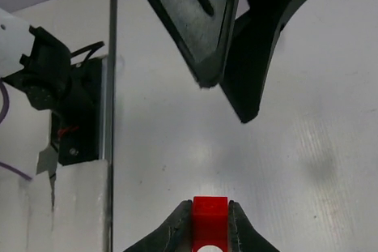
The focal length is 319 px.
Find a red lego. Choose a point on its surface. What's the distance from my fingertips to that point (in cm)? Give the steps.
Where the fingertips would meet: at (210, 208), depth ≈ 14.9 cm
Red lego: at (210, 224), depth ≈ 11.1 cm
Ahead = object depth − fingertip depth = 11.1 − 14.9 = -3.8 cm
Right of the fingertips ≈ 0.1 cm
Down from the fingertips ≈ 0.1 cm
Straight-line distance = √(ahead² + right² + down²) = √((-3.8)² + 0.1² + 0.1²) = 3.8 cm
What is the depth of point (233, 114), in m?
0.472
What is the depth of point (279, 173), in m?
0.423
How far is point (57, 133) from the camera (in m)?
0.551
